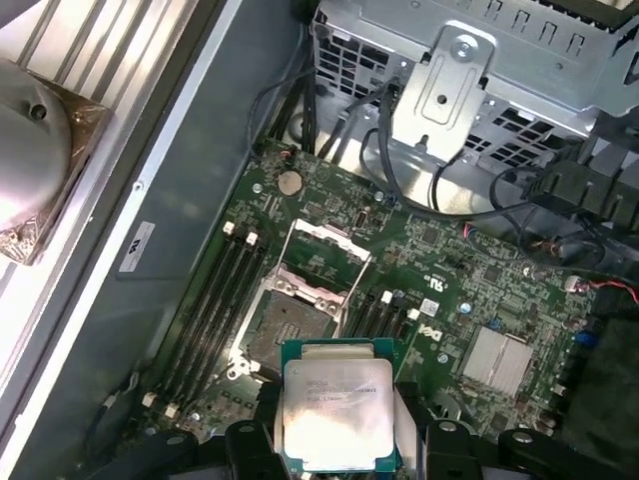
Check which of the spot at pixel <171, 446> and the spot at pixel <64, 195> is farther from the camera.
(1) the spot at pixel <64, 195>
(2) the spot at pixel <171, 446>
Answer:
(1) the spot at pixel <64, 195>
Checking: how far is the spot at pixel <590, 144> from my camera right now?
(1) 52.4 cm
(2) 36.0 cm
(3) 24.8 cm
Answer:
(3) 24.8 cm
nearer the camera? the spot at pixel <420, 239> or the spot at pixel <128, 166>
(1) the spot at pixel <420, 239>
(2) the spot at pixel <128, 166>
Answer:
(2) the spot at pixel <128, 166>
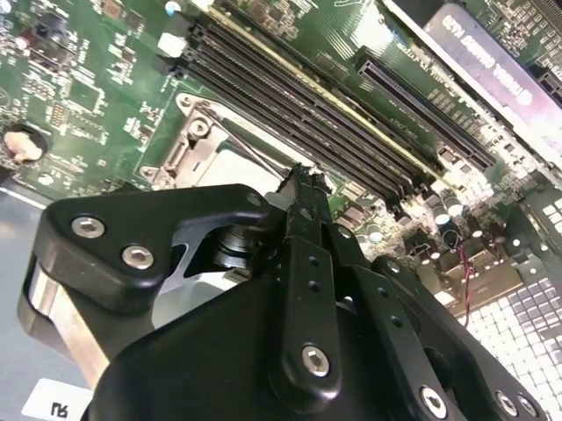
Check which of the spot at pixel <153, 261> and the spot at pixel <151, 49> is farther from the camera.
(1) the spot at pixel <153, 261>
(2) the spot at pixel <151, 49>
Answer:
(2) the spot at pixel <151, 49>
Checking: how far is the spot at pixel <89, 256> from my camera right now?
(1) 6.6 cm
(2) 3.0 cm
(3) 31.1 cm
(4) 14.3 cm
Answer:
(1) 6.6 cm
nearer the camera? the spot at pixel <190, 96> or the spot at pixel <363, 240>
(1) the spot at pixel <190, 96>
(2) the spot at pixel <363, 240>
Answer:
(1) the spot at pixel <190, 96>
